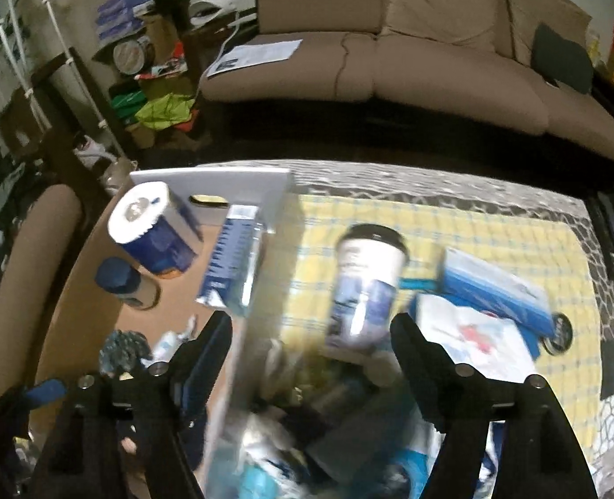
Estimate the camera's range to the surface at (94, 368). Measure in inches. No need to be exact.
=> Close to 11 inches.
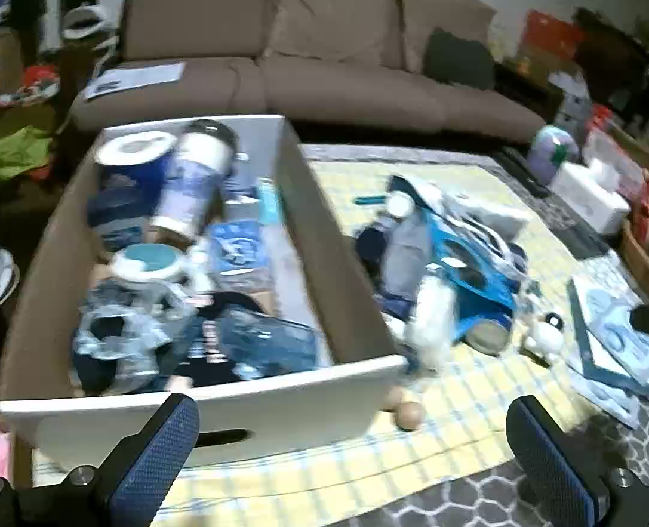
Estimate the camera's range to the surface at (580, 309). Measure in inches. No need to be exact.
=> Close to 16 inches.
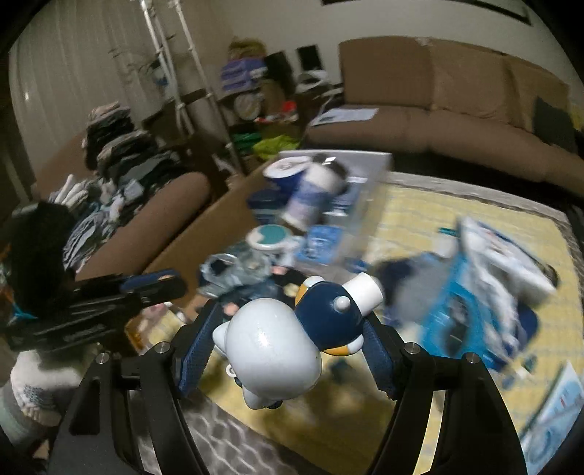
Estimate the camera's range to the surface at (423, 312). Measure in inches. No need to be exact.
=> Close to 7 inches.
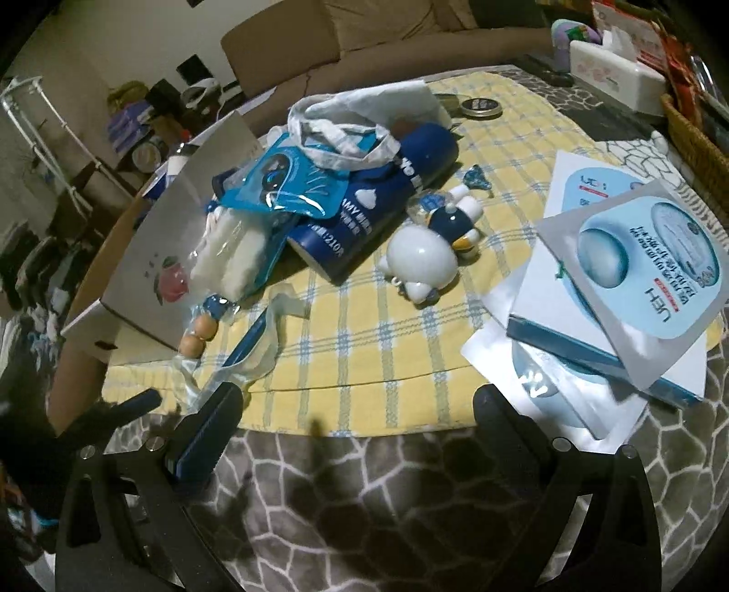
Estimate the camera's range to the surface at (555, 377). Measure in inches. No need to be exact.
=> Close to 5 inches.
